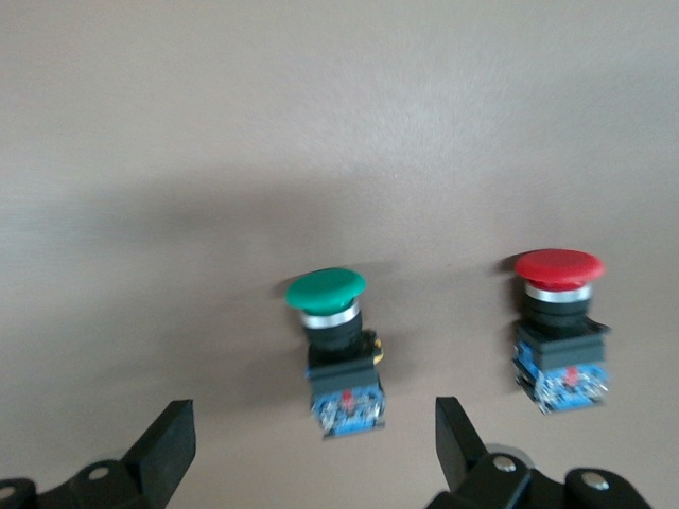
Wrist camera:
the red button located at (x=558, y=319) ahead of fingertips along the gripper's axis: 31 mm.
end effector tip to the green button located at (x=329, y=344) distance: 32 mm.
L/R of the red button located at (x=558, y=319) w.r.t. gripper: Right.
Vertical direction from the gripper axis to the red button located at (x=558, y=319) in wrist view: Up.
